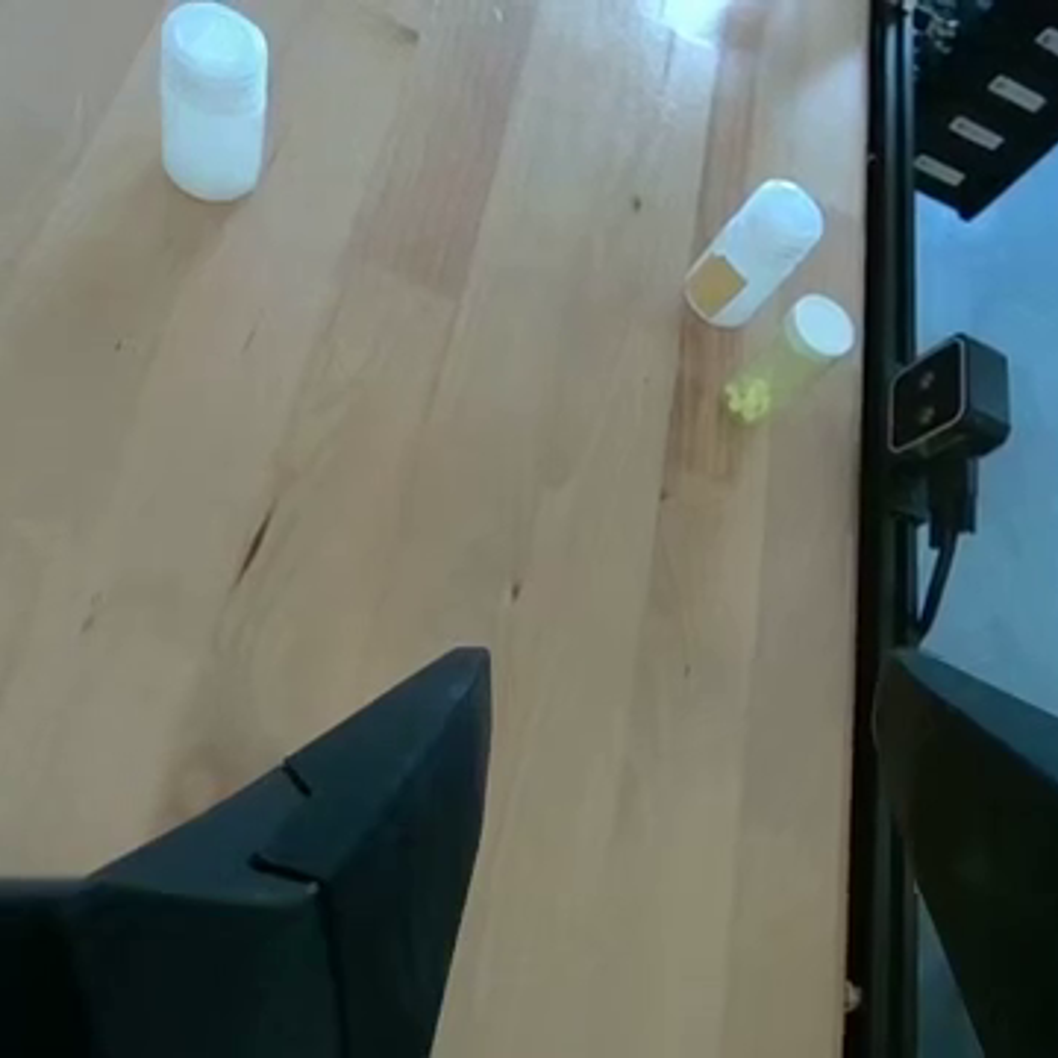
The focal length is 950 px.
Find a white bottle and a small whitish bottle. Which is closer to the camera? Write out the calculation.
White bottle: at (216, 57), depth ≈ 29.6 cm
Small whitish bottle: at (771, 233), depth ≈ 37.6 cm
Comparison: 29.6 < 37.6
Closer: white bottle
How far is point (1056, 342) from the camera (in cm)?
191.5
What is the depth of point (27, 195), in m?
0.322
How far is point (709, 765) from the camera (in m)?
0.346
